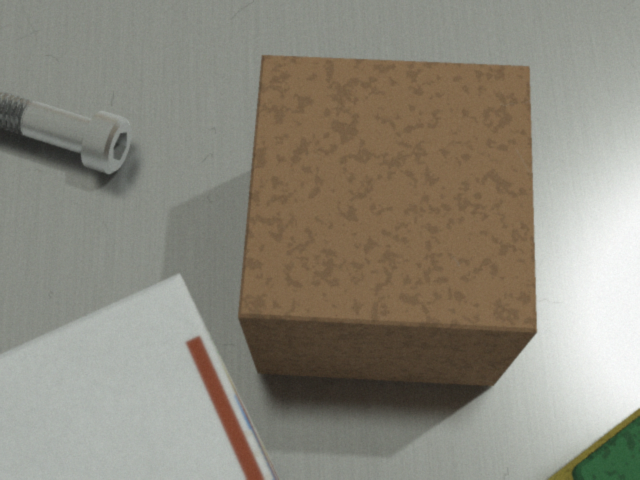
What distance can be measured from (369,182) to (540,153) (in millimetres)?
94

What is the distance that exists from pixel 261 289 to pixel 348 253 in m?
0.022

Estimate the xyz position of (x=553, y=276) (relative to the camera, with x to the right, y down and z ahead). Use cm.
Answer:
(7.2, 1.1, 28.1)

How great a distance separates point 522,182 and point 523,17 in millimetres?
112

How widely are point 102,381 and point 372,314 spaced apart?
117 millimetres

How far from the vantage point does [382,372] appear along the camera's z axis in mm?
260

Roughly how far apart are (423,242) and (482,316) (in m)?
0.023

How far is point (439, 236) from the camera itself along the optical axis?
21.9 cm

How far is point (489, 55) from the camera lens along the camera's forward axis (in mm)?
309

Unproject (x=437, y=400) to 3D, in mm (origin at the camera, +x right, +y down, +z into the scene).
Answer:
(35, 47, 268)

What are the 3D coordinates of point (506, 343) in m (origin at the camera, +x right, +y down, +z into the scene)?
(0.045, 0.025, 0.222)

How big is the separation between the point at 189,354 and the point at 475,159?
139 millimetres

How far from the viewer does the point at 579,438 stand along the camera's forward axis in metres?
0.264

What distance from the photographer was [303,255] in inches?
8.59

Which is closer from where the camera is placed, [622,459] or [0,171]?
[622,459]

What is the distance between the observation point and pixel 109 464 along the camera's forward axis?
0.322 ft

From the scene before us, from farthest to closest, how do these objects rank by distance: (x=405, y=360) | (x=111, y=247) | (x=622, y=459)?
(x=111, y=247), (x=405, y=360), (x=622, y=459)

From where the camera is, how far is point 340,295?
214 millimetres

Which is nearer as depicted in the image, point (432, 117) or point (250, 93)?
point (432, 117)

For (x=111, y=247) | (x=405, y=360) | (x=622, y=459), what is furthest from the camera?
(x=111, y=247)

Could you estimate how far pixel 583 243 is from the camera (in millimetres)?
285

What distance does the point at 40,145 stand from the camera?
0.299 meters

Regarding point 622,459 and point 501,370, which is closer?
point 622,459
